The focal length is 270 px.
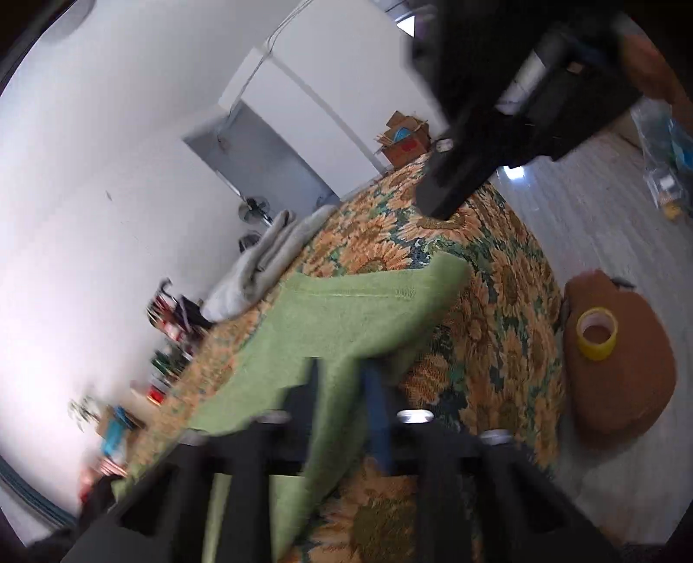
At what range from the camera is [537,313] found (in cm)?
26.3

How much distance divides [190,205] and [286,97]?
6.267 feet

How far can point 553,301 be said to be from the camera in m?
0.407

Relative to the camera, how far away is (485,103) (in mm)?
61

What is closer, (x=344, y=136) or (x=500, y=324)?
(x=500, y=324)

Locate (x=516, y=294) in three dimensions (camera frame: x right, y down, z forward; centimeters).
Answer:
(15.5, -0.2, 20.2)

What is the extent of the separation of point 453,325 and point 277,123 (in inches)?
157.14

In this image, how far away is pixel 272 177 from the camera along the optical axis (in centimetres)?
349.8

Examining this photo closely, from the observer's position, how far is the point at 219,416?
203 mm

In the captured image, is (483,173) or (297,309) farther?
(297,309)

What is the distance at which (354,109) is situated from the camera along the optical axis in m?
2.723

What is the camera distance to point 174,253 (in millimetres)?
2308

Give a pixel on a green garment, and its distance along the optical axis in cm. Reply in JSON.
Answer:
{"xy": [346, 320], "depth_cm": 16.7}

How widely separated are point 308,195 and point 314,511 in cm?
417.1

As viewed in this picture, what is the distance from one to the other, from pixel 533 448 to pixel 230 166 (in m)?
3.929

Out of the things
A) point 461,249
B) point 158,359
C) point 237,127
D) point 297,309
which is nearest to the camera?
point 461,249

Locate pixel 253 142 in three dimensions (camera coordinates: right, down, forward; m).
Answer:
(-1.382, -2.351, 3.381)

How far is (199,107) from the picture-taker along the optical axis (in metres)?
2.515
